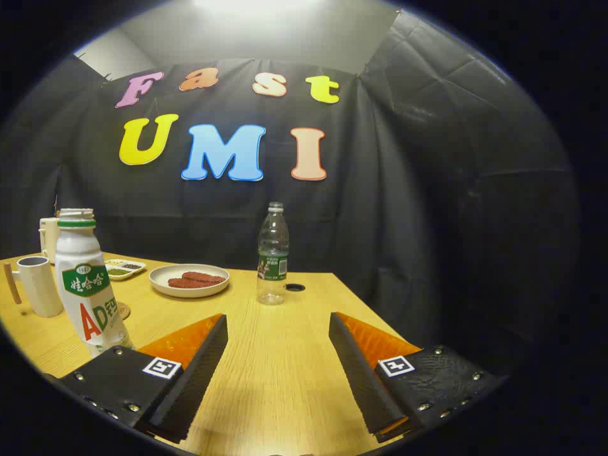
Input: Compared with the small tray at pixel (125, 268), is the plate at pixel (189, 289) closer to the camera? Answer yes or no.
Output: Yes
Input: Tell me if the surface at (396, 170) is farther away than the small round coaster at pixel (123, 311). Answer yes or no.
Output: Yes
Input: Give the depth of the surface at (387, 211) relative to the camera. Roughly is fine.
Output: About 815 millimetres
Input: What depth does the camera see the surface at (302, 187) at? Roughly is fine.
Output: About 857 millimetres
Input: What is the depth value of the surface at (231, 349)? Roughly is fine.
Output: About 217 millimetres
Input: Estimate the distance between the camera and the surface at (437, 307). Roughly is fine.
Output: About 581 millimetres
